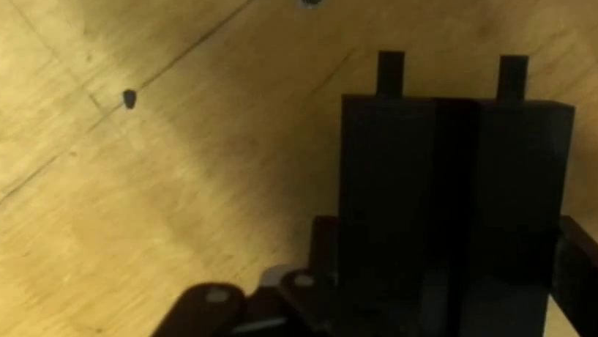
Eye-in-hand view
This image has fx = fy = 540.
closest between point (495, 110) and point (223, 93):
Point (495, 110).
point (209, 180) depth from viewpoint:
0.191 metres.
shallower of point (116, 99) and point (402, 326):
Point (402, 326).
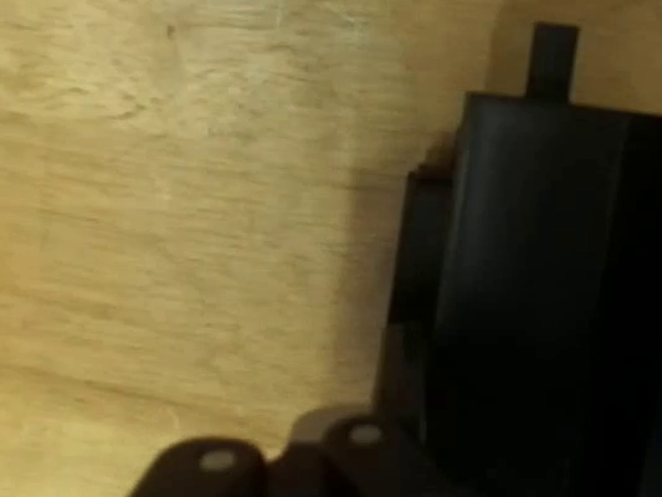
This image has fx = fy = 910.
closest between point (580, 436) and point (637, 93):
Point (580, 436).
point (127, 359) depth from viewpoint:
0.237 metres.
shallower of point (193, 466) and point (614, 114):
Point (193, 466).
